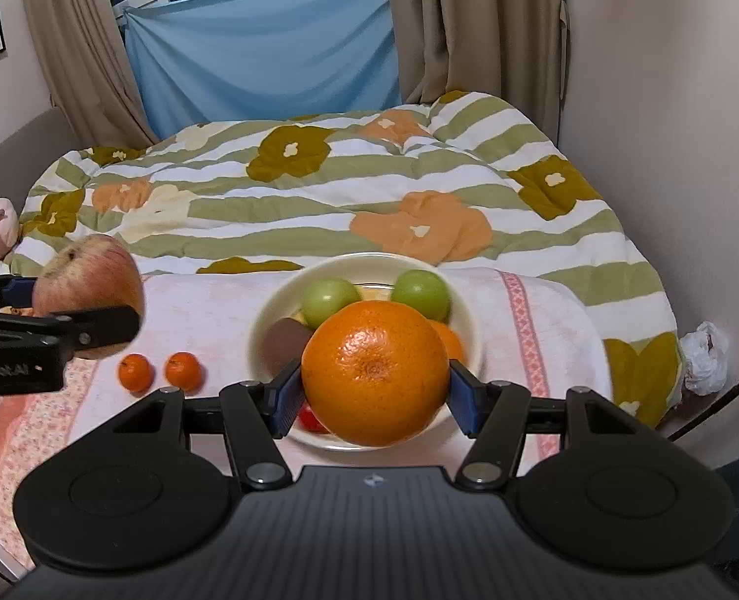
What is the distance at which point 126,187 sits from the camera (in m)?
0.933

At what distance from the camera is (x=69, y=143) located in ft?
3.685

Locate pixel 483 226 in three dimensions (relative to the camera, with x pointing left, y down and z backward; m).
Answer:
(-0.221, -0.140, -0.679)

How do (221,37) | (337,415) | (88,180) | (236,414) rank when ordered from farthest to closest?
(221,37) → (88,180) → (337,415) → (236,414)

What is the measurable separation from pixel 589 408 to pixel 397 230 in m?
0.650

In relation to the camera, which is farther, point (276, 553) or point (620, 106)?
point (620, 106)

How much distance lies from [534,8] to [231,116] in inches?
50.37

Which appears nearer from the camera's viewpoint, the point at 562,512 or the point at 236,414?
the point at 562,512

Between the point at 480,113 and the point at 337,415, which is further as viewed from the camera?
the point at 480,113

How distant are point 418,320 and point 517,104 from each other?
1.385 m

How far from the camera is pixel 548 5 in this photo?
0.824 m

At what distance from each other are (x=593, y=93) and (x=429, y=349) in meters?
1.234

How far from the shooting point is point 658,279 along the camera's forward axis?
1.676ft

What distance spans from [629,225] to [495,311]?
85.5 cm

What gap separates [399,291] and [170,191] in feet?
2.932

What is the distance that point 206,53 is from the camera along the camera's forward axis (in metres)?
1.141

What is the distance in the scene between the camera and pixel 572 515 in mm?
44

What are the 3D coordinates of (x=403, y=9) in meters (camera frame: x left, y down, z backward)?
(-0.108, -0.928, -0.903)

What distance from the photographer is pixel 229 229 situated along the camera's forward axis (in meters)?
0.781

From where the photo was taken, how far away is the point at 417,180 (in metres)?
0.793

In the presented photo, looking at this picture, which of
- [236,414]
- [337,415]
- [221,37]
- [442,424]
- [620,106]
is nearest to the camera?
[236,414]

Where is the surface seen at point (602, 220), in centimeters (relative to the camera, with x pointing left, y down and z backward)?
(-45.3, -14.9, -59.9)

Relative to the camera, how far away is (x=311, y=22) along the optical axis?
1.091 metres
